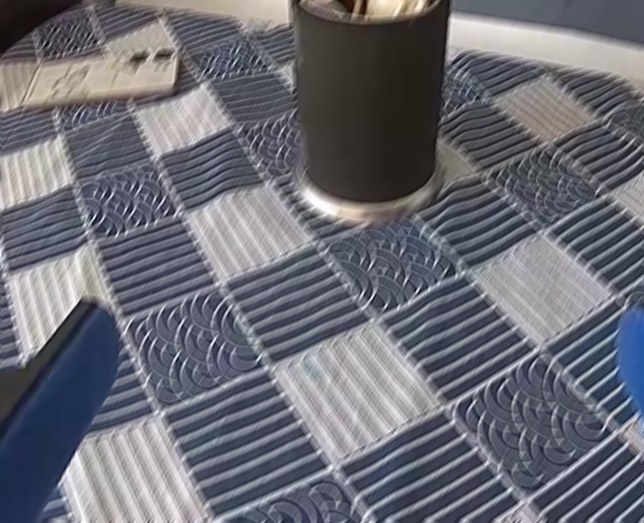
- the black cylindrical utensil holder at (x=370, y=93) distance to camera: 37.3cm
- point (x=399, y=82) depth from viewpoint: 37.0cm
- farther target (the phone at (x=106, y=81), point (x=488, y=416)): the phone at (x=106, y=81)
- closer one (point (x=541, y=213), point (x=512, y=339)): point (x=512, y=339)
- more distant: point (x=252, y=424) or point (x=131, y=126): point (x=131, y=126)
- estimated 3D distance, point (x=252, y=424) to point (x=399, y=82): 22.5cm
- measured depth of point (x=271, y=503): 32.1cm
